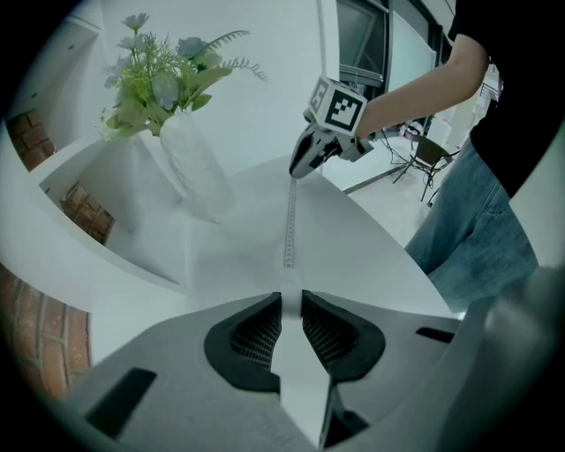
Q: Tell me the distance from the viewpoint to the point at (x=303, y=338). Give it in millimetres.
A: ~140 mm
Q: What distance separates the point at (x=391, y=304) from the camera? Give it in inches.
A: ~5.7 in
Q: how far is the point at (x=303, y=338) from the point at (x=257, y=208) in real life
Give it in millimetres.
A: ~241 mm
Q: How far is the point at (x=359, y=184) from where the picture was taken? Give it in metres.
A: ~1.301 m
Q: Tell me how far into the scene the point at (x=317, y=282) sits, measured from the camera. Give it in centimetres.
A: ~18.0 cm
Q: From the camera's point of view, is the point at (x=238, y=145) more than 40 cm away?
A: yes
